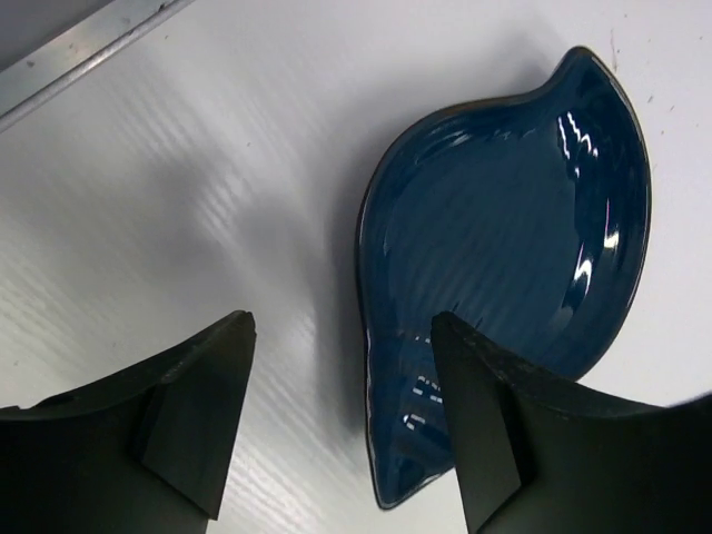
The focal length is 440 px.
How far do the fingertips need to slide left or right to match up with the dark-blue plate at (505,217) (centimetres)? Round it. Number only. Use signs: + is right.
8
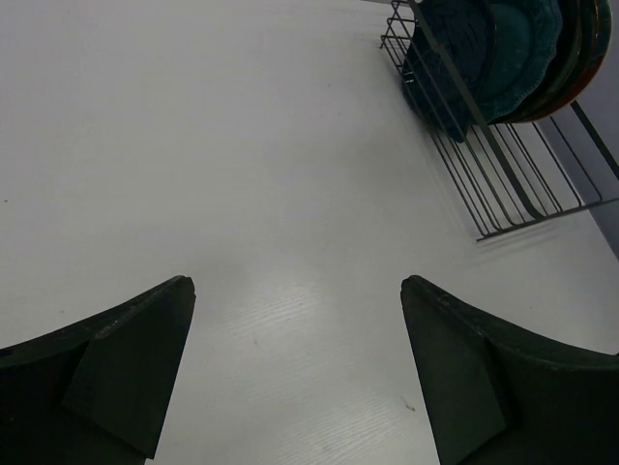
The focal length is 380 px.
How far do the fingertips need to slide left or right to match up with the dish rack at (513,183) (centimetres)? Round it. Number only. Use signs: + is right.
26
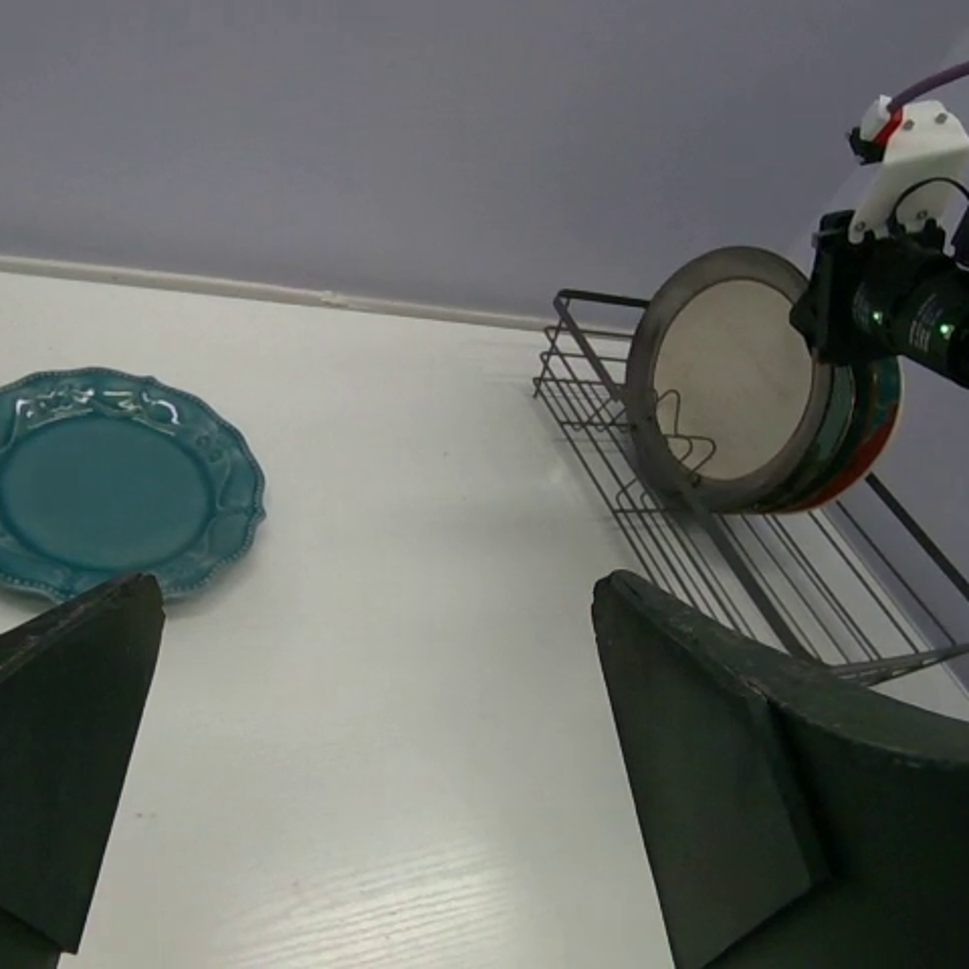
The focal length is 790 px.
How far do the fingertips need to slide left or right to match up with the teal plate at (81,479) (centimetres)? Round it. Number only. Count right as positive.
-21
